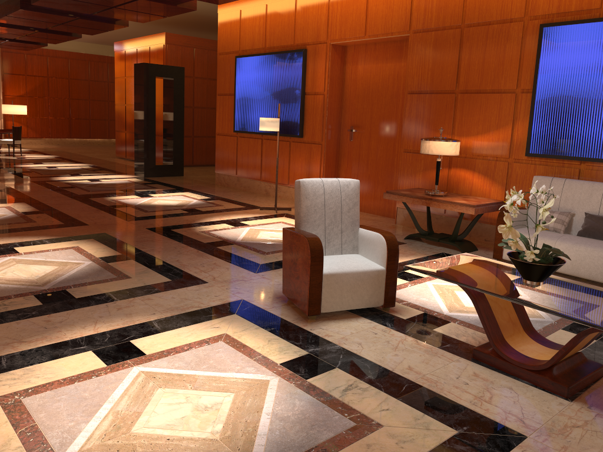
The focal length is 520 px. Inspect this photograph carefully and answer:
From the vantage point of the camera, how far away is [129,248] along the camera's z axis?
553 centimetres

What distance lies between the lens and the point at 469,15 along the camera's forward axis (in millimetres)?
6412

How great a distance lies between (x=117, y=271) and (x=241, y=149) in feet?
18.9

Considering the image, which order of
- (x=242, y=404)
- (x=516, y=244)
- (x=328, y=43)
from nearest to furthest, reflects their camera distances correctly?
(x=242, y=404) < (x=516, y=244) < (x=328, y=43)

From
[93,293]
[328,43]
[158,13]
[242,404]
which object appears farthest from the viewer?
[158,13]

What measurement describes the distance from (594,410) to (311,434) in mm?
1505

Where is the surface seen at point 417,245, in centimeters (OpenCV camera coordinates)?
(139, 49, 625)

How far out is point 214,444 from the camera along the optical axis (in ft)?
7.49

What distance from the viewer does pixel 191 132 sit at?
14.4 meters

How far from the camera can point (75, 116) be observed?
848 inches

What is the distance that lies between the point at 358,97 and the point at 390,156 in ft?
3.77

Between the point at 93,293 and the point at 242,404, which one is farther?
the point at 93,293

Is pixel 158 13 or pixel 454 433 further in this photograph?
pixel 158 13

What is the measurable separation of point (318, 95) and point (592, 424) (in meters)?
6.66

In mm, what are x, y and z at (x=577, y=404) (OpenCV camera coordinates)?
(1464, 1054, 2762)

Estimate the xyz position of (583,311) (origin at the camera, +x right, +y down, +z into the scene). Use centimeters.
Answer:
(148, 56, 275)

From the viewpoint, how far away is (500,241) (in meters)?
5.54

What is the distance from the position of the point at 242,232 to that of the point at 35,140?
57.4 ft

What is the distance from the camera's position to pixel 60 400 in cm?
257

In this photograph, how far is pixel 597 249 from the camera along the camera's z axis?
15.9 feet

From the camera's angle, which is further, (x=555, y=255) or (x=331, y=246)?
(x=331, y=246)

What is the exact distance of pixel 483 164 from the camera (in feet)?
21.0

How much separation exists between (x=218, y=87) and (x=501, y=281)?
8474mm
